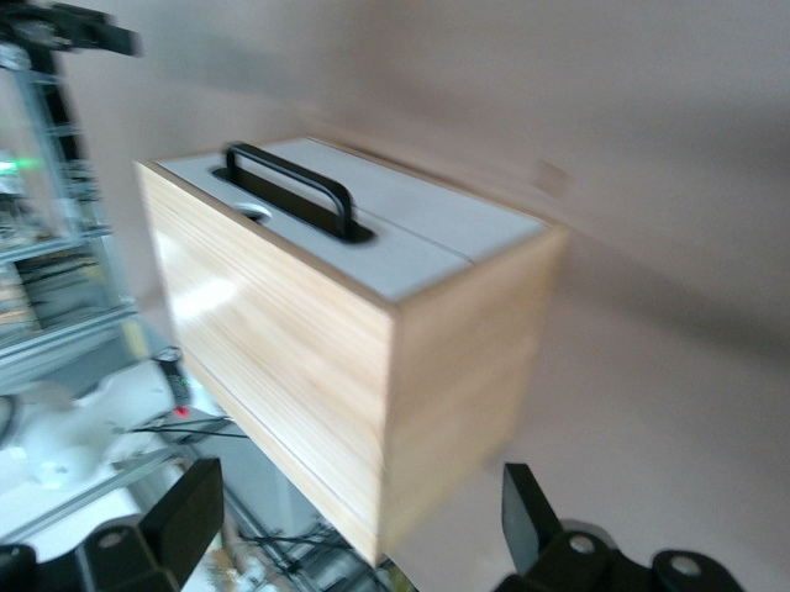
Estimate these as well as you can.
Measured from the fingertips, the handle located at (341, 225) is 21 centimetres away.
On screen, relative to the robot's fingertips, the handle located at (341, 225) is higher.
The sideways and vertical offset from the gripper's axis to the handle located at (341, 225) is 3 centimetres to the left and 9 centimetres up.
